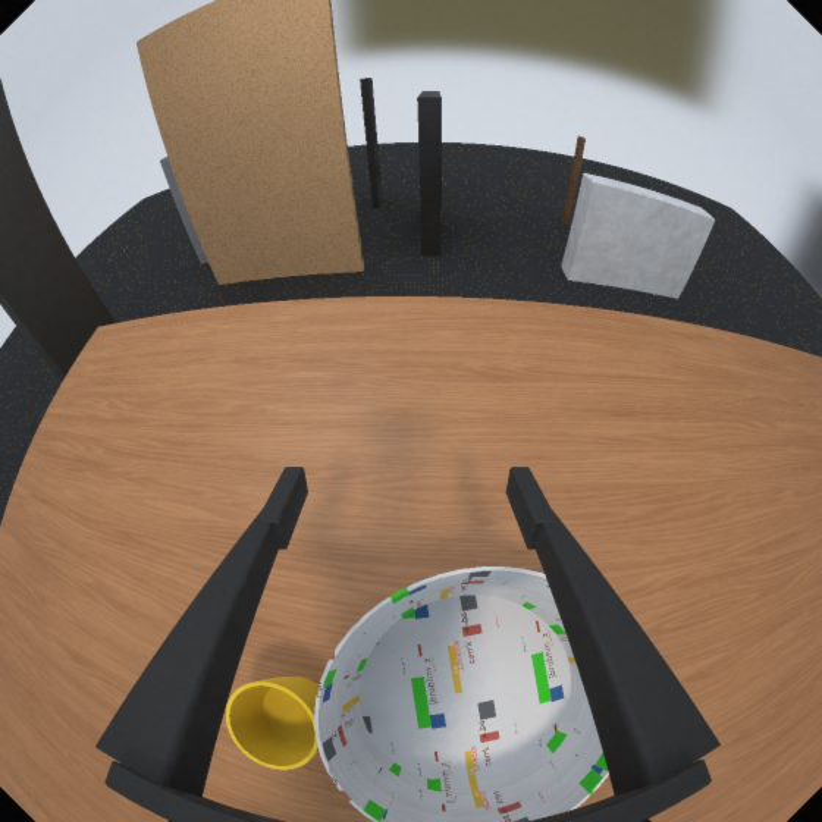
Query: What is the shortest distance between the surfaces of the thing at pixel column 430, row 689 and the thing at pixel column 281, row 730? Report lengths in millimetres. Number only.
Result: 7
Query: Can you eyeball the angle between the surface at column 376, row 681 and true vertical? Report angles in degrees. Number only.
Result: 90
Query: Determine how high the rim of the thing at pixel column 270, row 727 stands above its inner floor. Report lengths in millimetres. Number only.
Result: 42
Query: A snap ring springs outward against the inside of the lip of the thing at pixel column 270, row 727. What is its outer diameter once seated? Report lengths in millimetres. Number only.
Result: 50
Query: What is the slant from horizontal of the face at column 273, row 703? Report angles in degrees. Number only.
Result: 0
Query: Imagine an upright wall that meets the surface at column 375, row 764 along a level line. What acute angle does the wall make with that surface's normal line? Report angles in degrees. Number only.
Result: 83
